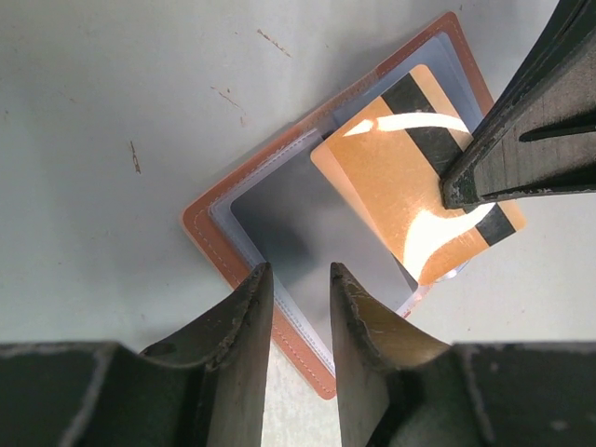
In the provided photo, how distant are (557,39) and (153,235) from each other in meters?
0.153

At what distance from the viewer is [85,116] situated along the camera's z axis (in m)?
0.127

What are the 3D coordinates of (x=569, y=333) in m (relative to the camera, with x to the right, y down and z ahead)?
(0.183, 0.074, 0.263)

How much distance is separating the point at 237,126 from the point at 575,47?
0.113 meters

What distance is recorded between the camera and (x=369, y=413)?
0.196 ft

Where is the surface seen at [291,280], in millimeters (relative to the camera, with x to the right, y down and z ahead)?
(-3, 23, 164)

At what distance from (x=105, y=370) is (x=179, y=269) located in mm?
115

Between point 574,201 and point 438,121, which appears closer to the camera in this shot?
point 438,121

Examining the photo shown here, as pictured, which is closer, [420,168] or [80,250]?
[80,250]

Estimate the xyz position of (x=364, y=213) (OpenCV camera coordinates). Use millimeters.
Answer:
(29, -4, 171)

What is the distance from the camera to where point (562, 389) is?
1.21 inches

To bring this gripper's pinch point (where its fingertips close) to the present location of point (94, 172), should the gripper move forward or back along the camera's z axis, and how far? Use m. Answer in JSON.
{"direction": "back", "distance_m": 0.020}

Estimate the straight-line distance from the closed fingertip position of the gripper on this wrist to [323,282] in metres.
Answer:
0.026

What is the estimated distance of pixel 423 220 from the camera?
16.7 cm

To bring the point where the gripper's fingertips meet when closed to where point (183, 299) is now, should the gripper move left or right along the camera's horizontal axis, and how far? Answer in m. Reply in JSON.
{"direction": "left", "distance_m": 0.043}

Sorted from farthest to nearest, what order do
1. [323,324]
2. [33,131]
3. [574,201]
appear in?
[574,201]
[323,324]
[33,131]

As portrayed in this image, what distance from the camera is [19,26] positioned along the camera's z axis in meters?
0.117

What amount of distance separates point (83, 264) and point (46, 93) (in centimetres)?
5.4

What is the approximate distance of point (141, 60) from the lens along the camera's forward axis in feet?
0.435

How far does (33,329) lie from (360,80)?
152 mm

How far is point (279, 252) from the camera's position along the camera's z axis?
0.525ft

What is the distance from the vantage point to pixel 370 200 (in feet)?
0.541

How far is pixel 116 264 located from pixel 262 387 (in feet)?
0.214

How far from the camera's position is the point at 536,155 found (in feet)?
0.476

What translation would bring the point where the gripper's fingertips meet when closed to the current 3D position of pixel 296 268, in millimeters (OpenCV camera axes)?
(-2, 0, 15)

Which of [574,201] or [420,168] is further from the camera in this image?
[574,201]

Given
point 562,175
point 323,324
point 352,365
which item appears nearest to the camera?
point 352,365
